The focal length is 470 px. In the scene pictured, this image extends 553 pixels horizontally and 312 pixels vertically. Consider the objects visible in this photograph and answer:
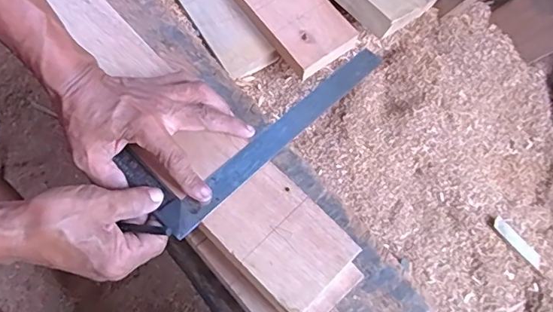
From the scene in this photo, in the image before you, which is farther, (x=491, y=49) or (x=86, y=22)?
(x=491, y=49)

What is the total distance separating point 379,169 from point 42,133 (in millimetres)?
903

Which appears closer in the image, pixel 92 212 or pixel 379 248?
pixel 92 212

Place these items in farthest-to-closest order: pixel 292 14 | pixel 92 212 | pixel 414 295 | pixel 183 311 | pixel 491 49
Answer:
1. pixel 183 311
2. pixel 491 49
3. pixel 292 14
4. pixel 414 295
5. pixel 92 212

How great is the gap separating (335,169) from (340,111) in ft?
0.32

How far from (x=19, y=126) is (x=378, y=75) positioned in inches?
36.75

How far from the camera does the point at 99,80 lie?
42.1 centimetres

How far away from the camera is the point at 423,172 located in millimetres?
734

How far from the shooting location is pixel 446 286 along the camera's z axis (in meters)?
0.71

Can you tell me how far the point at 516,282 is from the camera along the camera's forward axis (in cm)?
74.3

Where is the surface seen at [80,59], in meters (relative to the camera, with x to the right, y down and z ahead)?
(-0.175, -0.086, 0.416)

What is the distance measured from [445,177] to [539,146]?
0.23 m

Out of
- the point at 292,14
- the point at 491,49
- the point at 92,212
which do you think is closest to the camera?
the point at 92,212

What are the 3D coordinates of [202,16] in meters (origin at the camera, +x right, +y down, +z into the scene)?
(-0.120, -0.225, 0.759)

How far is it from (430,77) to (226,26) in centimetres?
34.2

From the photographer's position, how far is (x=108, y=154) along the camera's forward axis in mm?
417

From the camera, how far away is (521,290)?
747mm

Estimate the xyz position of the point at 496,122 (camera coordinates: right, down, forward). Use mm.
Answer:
(378, -57, 809)

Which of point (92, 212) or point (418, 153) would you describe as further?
point (418, 153)

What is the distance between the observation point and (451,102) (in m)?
0.76

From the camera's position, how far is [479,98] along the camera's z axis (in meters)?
0.78

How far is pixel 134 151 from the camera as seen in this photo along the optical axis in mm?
442

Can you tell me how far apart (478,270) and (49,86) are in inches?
25.81
